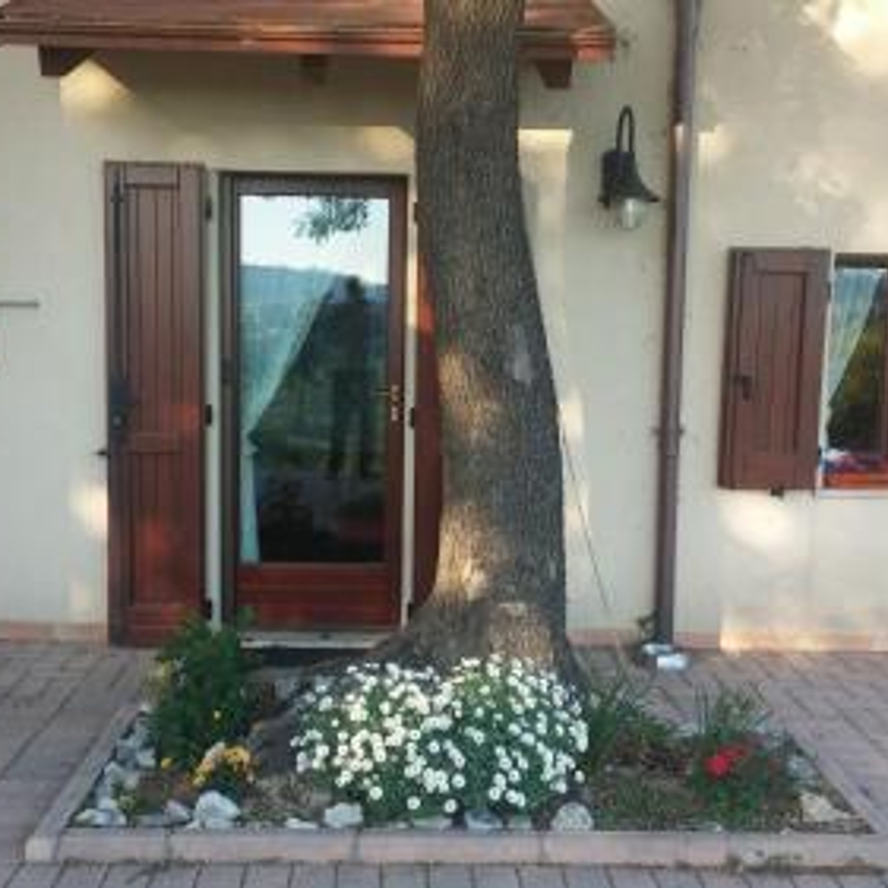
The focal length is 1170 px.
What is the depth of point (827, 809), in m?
3.50
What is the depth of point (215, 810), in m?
3.37
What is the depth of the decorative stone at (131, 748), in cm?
396.1
